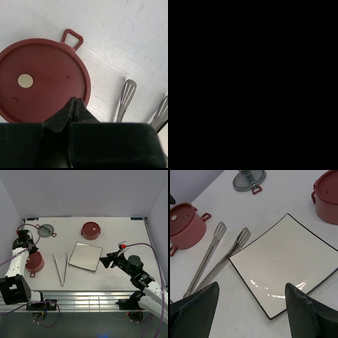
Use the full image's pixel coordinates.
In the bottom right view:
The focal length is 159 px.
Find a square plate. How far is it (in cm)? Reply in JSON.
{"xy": [290, 257], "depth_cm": 39.2}
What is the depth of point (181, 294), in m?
0.466
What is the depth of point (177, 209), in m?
0.577
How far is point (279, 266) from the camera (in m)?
0.390
